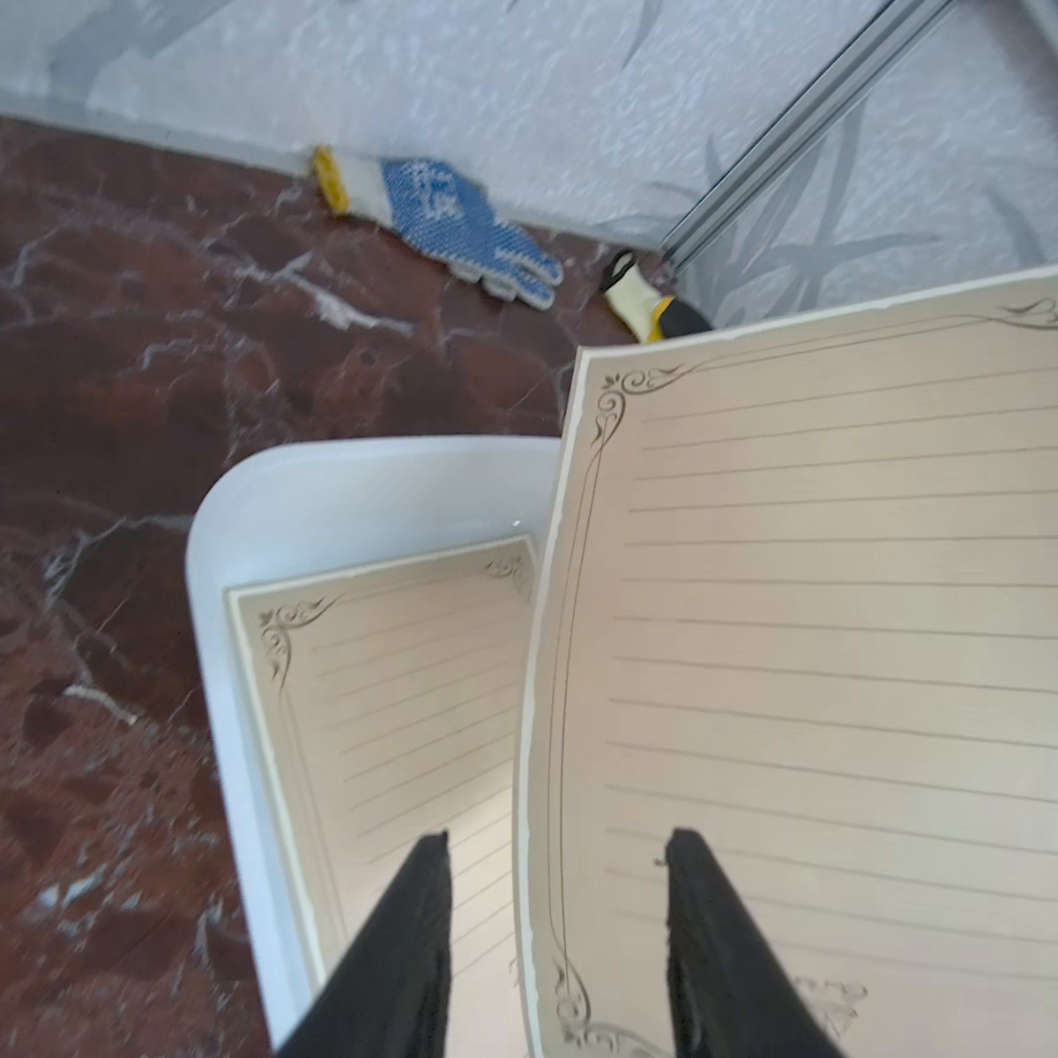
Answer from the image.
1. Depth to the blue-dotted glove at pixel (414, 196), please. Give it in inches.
17.5
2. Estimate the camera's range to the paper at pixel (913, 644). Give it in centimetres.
16.3
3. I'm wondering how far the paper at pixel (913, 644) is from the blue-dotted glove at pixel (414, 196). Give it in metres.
0.437
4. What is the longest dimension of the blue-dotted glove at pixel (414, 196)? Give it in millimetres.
211
